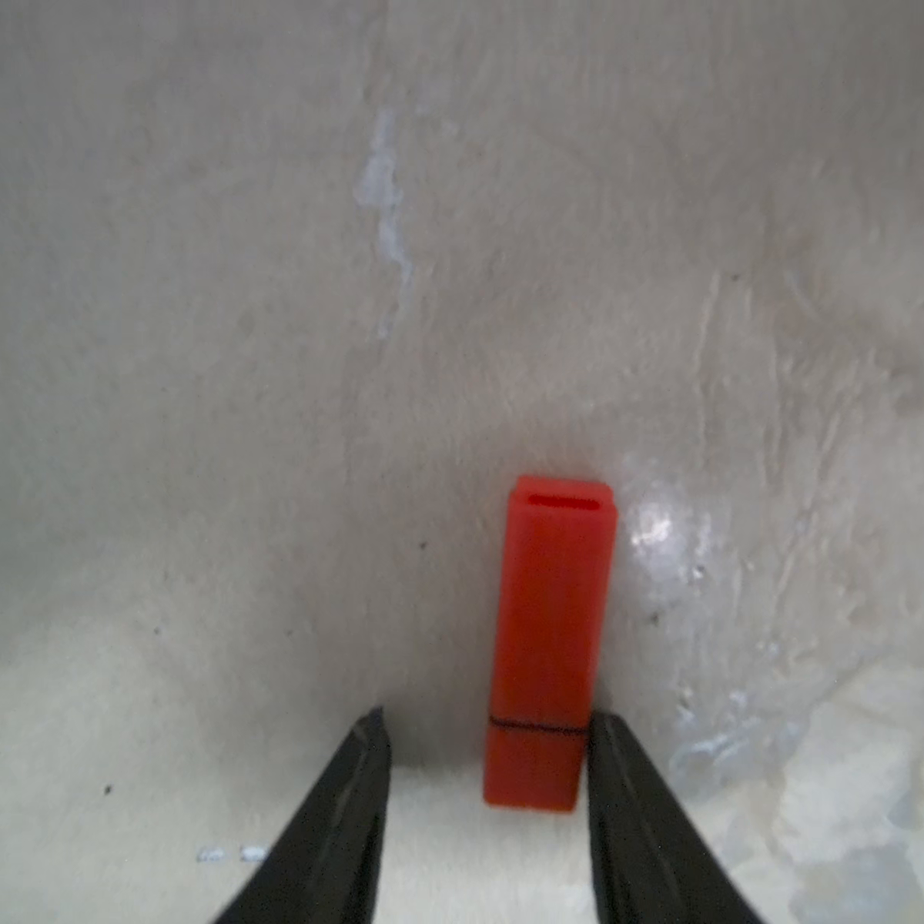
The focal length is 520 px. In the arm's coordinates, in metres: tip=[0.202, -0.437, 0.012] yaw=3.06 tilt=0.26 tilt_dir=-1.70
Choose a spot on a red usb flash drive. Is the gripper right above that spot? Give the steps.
Red usb flash drive: at (548, 640)
Spot straight below the gripper: (496, 742)
Error right in the image ≈ 0.008 m
Error up in the image ≈ 0.026 m
Image right, in the arm's axes = (cos(yaw), sin(yaw)) = (cos(3.06), sin(3.06)) = (-0.997, 0.082)
Image up, in the arm's axes = (-sin(yaw), cos(yaw)) = (-0.082, -0.997)
Move = error right × image right + error up × image up = 0.008 × (-0.997, 0.082) + 0.026 × (-0.082, -0.997) = (-0.010, -0.025) m
New position = tip + move = (0.202, -0.437) + (-0.010, -0.025) = (0.192, -0.462) m
Length of the move = √((-0.010)² + (-0.025)²) = 0.027 m
Lined up (within 0.02 m)? 0.027 ≥ 0.02, so no
